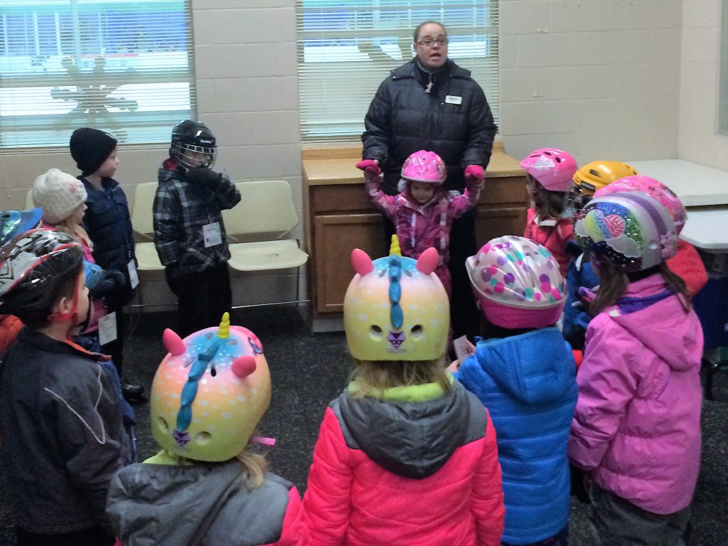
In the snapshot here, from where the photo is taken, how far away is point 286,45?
5.42m

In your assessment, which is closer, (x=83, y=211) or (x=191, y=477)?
(x=191, y=477)

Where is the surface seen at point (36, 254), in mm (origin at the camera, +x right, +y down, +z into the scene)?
(-744, -41, 2012)

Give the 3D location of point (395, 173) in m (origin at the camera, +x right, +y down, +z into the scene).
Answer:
(0.17, -0.54, 4.85)

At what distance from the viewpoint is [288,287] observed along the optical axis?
5.80m

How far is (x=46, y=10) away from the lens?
208 inches

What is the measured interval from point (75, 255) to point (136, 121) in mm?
3630

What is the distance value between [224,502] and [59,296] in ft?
2.29

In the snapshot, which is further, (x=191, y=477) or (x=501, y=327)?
(x=501, y=327)

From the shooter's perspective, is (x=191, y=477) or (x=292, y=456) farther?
(x=292, y=456)

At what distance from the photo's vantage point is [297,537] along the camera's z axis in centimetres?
166

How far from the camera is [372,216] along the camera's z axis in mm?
5031

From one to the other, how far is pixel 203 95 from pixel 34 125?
3.43ft

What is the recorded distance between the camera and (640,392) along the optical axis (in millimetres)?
2201

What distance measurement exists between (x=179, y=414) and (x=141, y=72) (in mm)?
4251

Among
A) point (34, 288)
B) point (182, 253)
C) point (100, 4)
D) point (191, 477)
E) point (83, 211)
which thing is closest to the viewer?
point (191, 477)

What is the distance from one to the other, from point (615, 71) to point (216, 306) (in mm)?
3088

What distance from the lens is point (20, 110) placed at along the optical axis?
538 centimetres

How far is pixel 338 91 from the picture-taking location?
5.60 m

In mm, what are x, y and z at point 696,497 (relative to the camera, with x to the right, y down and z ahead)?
(1237, 835, 3293)

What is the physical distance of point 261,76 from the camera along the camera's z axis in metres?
5.45

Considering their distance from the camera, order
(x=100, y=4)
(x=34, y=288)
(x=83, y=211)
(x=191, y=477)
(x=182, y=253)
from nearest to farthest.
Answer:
(x=191, y=477) → (x=34, y=288) → (x=83, y=211) → (x=182, y=253) → (x=100, y=4)

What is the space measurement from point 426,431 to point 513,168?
3508mm
